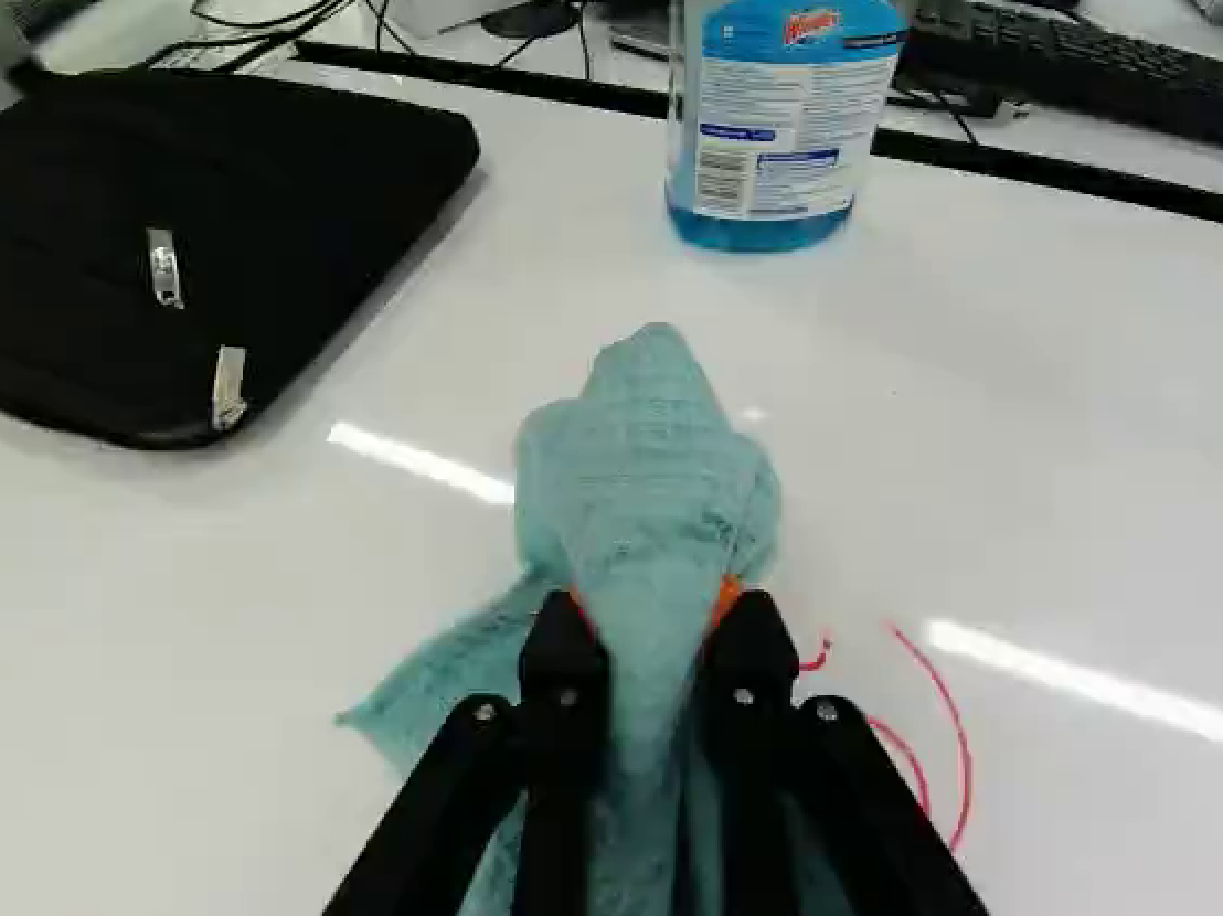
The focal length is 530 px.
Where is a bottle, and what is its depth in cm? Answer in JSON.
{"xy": [787, 25], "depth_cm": 22.3}
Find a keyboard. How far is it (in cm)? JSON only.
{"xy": [1036, 58], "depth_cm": 37.5}
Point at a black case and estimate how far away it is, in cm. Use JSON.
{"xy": [290, 193], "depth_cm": 27.6}
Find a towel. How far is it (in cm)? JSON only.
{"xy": [647, 502], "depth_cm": 16.6}
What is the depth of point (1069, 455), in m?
0.24
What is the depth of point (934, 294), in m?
0.30
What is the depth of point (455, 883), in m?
0.10
